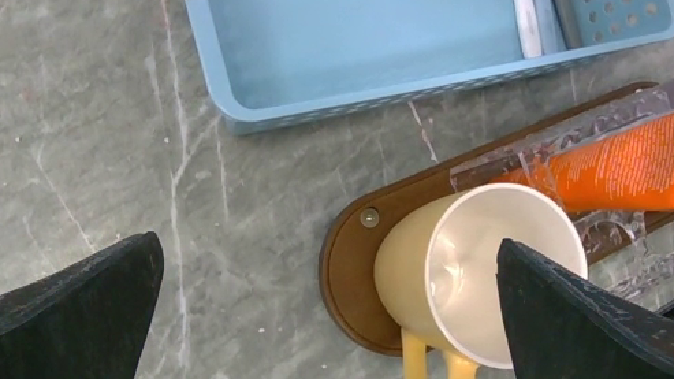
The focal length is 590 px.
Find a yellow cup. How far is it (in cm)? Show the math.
Position in the image: (491, 219)
Edges: (403, 356), (540, 193)
Apparent span = √((540 - 403)² + (356 - 193)²) = 213 px
Actual span ≈ 10.4 cm
Depth = focal length · actual span / apparent span = 590 · 10.4 / 213 = 28.8 cm
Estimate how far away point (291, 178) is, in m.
0.37
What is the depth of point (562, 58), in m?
0.34
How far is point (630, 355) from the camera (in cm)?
7.9
